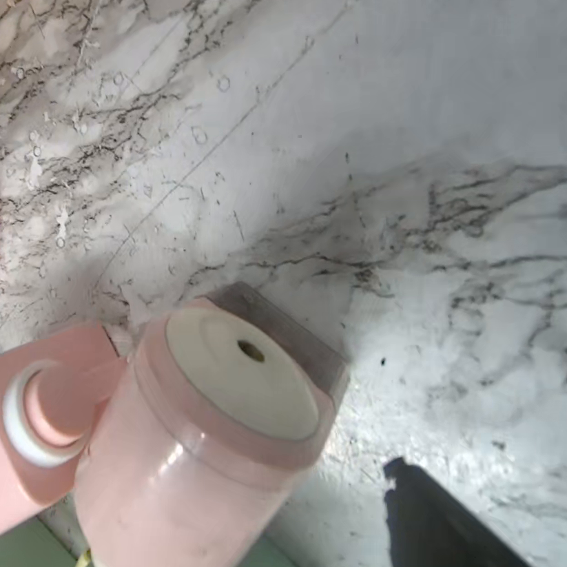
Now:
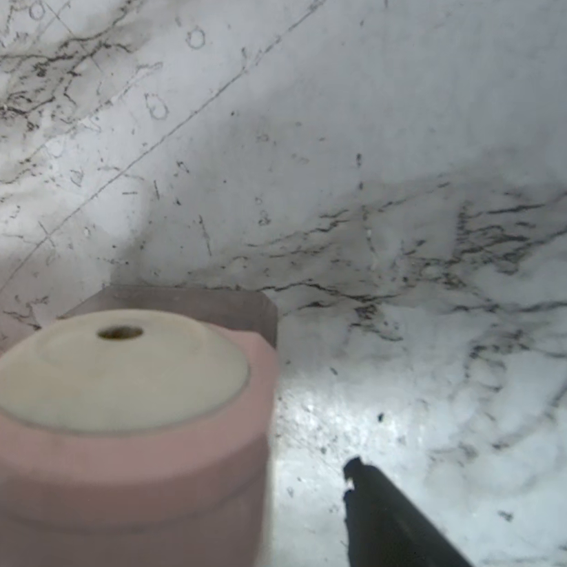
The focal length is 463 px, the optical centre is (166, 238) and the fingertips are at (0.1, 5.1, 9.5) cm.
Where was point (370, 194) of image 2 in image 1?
[358, 183]
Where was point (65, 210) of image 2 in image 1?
[141, 215]
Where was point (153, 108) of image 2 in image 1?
[197, 136]
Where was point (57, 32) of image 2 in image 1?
[131, 91]
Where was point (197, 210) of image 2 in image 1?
[231, 207]
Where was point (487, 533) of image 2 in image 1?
[484, 461]
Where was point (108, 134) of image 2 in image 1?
[167, 158]
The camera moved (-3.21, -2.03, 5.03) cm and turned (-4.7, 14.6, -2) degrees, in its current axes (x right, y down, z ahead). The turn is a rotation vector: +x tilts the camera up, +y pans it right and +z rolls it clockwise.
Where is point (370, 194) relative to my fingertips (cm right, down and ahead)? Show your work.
In image 1: (358, 183)
Lens distortion: small
With the camera's turn undone = (358, 183) rotated by (4.7, -14.6, 2) degrees = (234, 153)
Disparity in x = 234 - 370 = -136 px
Pixels from centre = 234 - 166 = 68 px
Depth = (focal length * move right - pixels from centre * move ahead) / disparity = (463 * (-3.21) - 68 * 5.03) / (-136) = (-1486.23 - 342.04) / (-136) = -1828.27 / (-136) = 13.4 cm
Right of the camera = (x - centre x) * depth / focal length = (370 - 166) * 13.4 / 463 = 5.9 cm
Down from the camera = (y - centre y) * depth / focal length = (194 - 238) * 13.4 / 463 = -1.3 cm
Offset = (right, down, depth) - fingertips = (5.9, -1.3, 13.4) - (0.1, 5.1, 9.5) = (5.8, -6.4, 3.9) cm
Between the fingers? no
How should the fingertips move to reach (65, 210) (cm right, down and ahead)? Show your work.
In image 1: (141, 215)
Lens distortion: small
With the camera's turn undone = (141, 215) rotated by (4.7, -14.6, 2) degrees = (19, 171)
Disparity in x = 19 - 65 = -46 px
Pixels from centre = 19 - 166 = -147 px
Depth = (focal length * move right - pixels from centre * move ahead) / disparity = (463 * (-3.21) - (-147) * 5.03) / (-46) = (-1486.23 - (-739.41)) / (-46) = -746.82 / (-46) = 16.2 cm
Right of the camera = (x - centre x) * depth / focal length = (65 - 166) * 16.2 / 463 = -3.5 cm
Down from the camera = (y - centre y) * depth / focal length = (210 - 238) * 16.2 / 463 = -1.0 cm
Offset = (right, down, depth) - fingertips = (-3.5, -1.0, 16.2) - (0.1, 5.1, 9.5) = (-3.6, -6.1, 6.7) cm
Between the fingers? no
